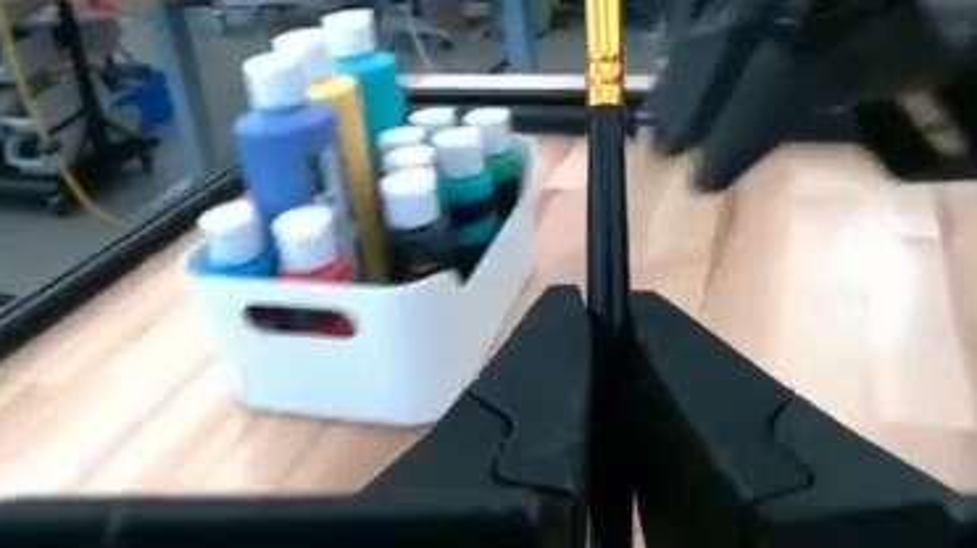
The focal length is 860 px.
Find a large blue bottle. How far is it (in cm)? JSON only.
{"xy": [367, 61], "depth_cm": 49.9}
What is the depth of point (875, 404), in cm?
39.9
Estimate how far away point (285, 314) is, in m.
0.40
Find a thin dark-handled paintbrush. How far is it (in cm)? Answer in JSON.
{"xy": [617, 349], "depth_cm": 9.5}
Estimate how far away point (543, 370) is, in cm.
8.1
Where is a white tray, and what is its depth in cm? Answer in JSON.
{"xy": [383, 375], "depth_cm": 39.7}
